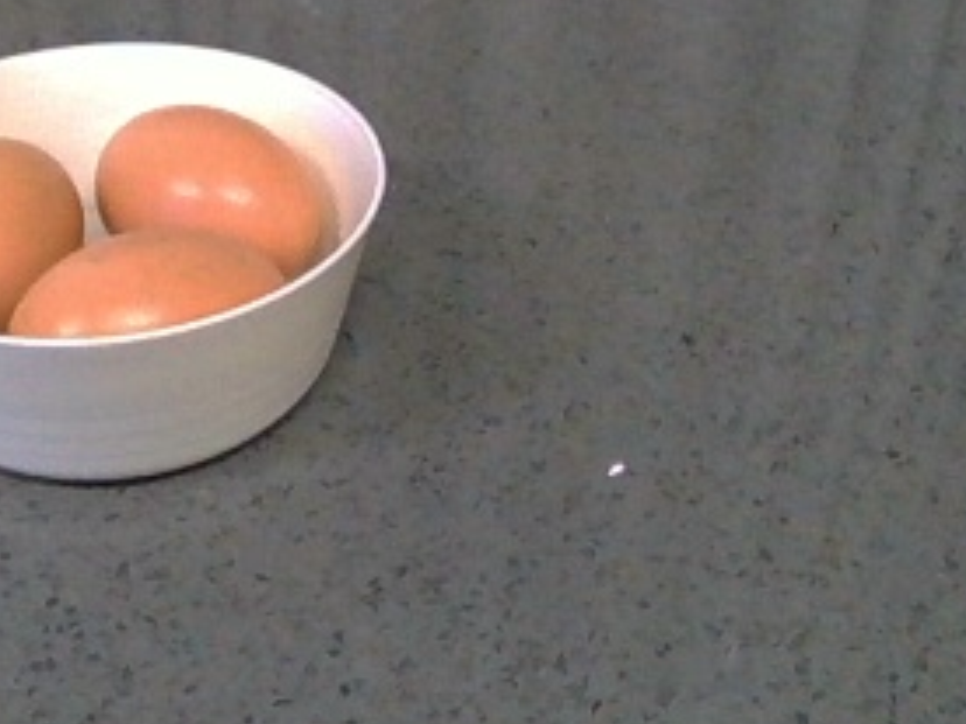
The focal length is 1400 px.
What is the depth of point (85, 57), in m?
0.334
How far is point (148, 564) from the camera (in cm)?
25.8
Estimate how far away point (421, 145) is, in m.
0.393
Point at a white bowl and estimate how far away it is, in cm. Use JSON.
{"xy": [127, 407], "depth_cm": 25.3}
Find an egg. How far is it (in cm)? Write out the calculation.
Location: (180, 169)
Opposite edges: (104, 152), (330, 214)
Span in the image = √((330 - 104)² + (214 - 152)²) = 234 px
True span ≈ 5.2 cm
Distance from the camera = focal length · true span / span in the image = 1400 · 5.2 / 234 = 31.1 cm
